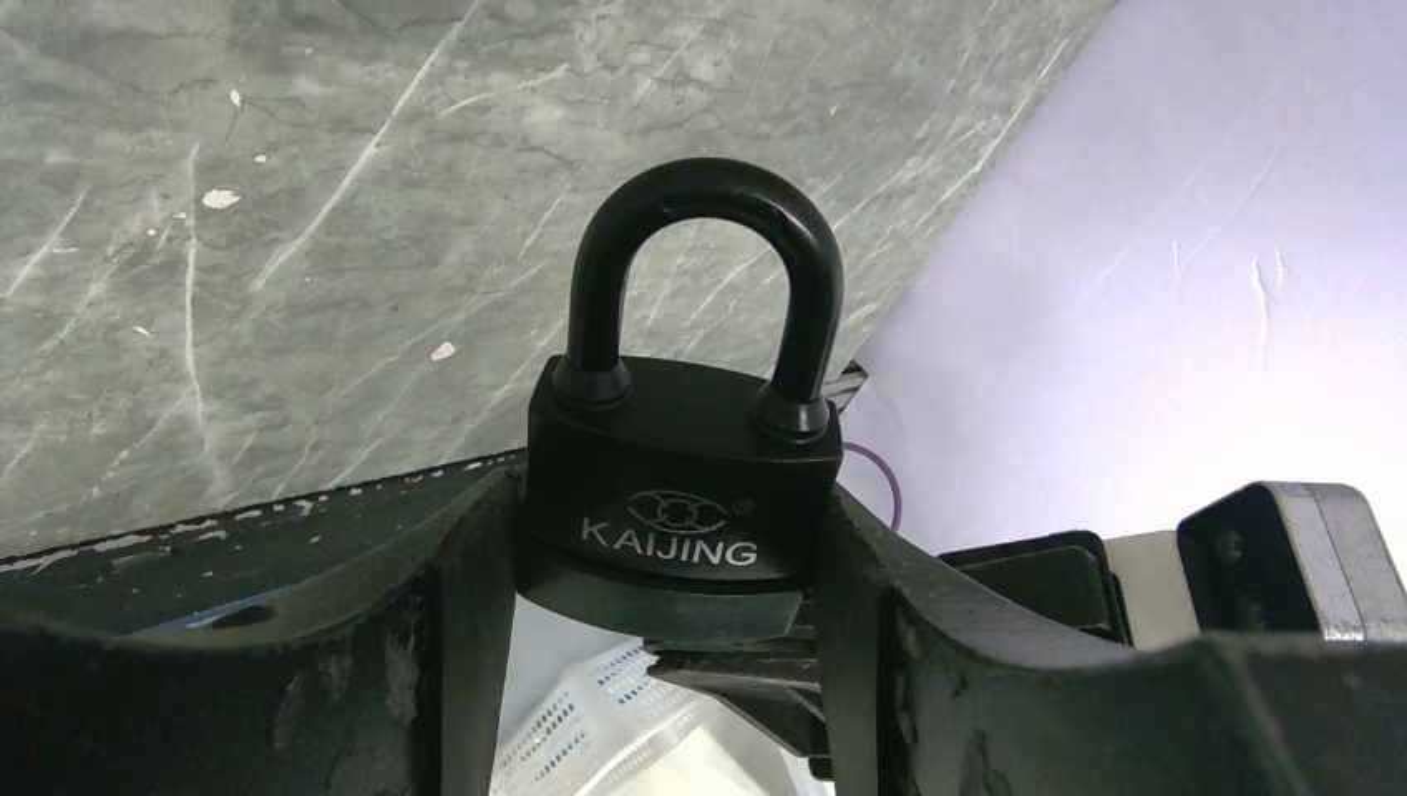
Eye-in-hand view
Prompt: Can you tell whether the black padlock is broader than 3 inches? Yes or no?
Response: no

Prompt: Camera distance of the black padlock (inches)?
Response: Roughly 4.7 inches.

